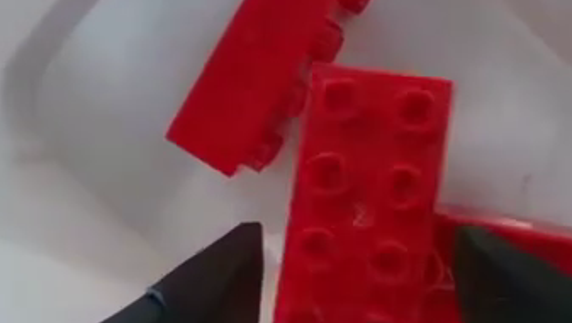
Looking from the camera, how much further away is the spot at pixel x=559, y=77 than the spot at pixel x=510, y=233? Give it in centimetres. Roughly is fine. 3 centimeters.
